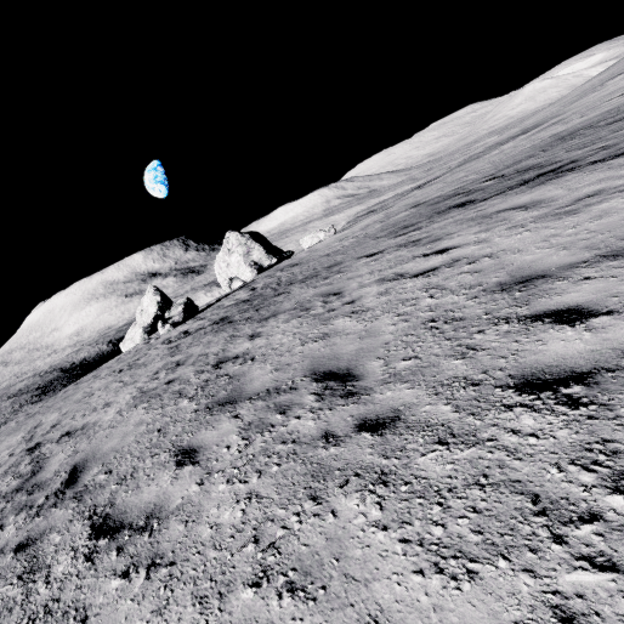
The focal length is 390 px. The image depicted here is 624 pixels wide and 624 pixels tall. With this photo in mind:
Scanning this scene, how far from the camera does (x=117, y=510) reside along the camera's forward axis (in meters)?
3.85

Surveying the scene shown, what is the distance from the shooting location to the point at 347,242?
17.4 m

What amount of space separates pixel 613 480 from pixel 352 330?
3933mm

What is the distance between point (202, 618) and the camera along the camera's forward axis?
2.27 m

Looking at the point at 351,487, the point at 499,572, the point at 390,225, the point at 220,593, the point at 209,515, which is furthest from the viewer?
the point at 390,225

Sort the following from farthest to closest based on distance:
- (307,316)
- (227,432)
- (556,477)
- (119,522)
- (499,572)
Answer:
(307,316), (227,432), (119,522), (556,477), (499,572)

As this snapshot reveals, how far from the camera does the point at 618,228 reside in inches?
195

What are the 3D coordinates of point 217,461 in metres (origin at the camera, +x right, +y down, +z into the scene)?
(-0.99, 1.56, 3.91)

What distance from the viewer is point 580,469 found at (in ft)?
7.27

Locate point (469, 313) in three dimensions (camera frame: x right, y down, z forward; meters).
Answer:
(1.78, 0.03, 4.62)

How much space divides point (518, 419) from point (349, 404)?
156 centimetres

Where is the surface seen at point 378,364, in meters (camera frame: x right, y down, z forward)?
(0.73, 0.61, 4.44)

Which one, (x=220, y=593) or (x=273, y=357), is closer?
(x=220, y=593)

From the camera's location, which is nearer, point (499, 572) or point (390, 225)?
point (499, 572)

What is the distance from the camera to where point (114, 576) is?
9.63ft

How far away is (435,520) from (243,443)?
7.54 ft

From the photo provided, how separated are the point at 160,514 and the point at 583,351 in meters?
3.83

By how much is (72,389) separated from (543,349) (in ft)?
63.7

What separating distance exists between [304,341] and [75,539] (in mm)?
3976

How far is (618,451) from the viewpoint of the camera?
2229mm

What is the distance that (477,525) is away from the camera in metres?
2.15

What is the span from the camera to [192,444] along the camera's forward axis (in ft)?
15.0

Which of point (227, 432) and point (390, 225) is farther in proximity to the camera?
point (390, 225)
